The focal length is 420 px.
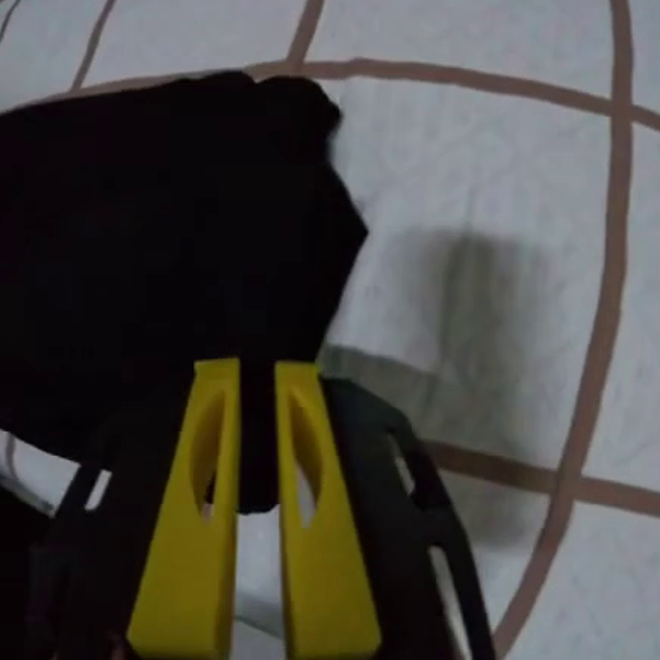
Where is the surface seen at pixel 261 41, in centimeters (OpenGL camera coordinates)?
(-5.3, 27.2, -34.9)

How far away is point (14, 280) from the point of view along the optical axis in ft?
1.225

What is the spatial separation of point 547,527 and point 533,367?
4.36 inches

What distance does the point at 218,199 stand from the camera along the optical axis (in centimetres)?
30.9

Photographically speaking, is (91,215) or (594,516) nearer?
(594,516)

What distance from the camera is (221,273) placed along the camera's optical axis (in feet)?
0.975

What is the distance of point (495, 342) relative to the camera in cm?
28.0

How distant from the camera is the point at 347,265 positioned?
0.307 m

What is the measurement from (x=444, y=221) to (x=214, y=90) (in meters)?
0.213

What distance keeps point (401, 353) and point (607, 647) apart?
0.284 metres

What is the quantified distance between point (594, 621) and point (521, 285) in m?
0.251

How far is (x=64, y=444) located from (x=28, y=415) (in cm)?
6.0

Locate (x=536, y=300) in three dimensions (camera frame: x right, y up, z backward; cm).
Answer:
(14.2, 2.5, -27.7)

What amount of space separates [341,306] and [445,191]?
114 millimetres

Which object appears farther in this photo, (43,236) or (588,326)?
(43,236)

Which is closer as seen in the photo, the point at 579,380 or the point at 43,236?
the point at 579,380

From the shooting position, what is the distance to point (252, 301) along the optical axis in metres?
0.299

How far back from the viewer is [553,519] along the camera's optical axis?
25.3 cm

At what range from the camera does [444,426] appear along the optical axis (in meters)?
0.280

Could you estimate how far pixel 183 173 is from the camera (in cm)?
32.1

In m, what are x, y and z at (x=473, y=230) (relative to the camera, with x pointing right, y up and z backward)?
(0.101, 0.072, -0.292)
